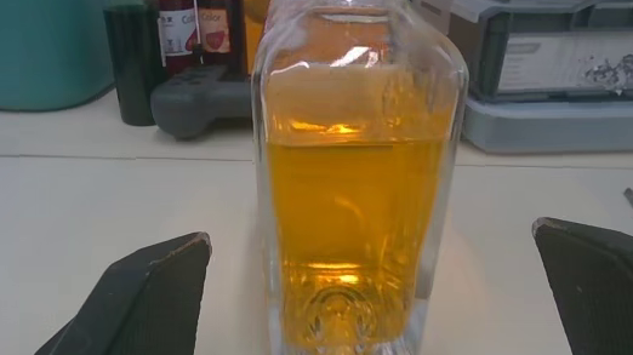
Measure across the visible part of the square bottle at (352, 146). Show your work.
True size: about 5.3 cm
Edge pixels: (256, 150), (458, 142)
Apparent size = sqrt((458 - 256)^2 + (150 - 142)^2) = 202 px
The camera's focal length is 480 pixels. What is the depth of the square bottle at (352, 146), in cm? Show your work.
Distance from the camera = focal length * true size / apparent size = 480 * 5.3 / 202 = 12.6 cm
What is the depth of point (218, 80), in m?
0.343
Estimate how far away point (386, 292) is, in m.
0.147
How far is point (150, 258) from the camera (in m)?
0.078
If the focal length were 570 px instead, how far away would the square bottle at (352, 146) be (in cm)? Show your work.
Distance from the camera = focal length * true size / apparent size = 570 * 5.3 / 202 = 15.0 cm
